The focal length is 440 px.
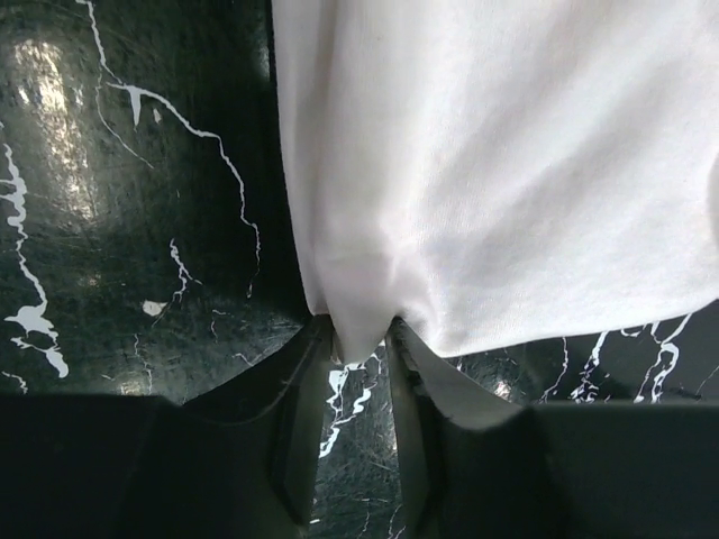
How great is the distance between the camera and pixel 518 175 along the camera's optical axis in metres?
0.140

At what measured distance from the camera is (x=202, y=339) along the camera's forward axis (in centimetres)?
14.0

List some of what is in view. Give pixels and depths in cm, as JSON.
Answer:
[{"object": "black table", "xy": [135, 202], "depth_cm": 11.4}]

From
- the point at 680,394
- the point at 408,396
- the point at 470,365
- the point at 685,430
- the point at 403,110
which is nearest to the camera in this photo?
the point at 685,430

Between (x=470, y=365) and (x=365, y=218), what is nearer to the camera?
(x=365, y=218)

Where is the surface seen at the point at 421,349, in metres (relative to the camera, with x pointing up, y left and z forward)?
(-0.020, -0.016, 0.113)

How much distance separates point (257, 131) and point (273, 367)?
0.061 metres

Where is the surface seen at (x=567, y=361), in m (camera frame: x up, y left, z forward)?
(-0.042, -0.098, 0.207)

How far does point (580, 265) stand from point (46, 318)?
0.566 ft

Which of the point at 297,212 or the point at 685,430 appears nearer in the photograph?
the point at 685,430

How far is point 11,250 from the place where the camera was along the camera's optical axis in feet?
0.362

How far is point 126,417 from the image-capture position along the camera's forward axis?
0.108 feet

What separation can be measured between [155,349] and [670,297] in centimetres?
19.3

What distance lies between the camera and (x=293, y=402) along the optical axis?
0.289 feet

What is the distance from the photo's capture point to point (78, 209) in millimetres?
110

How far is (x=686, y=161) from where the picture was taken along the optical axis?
15.2 cm

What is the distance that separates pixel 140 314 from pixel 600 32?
0.517ft

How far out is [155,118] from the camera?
0.345 ft
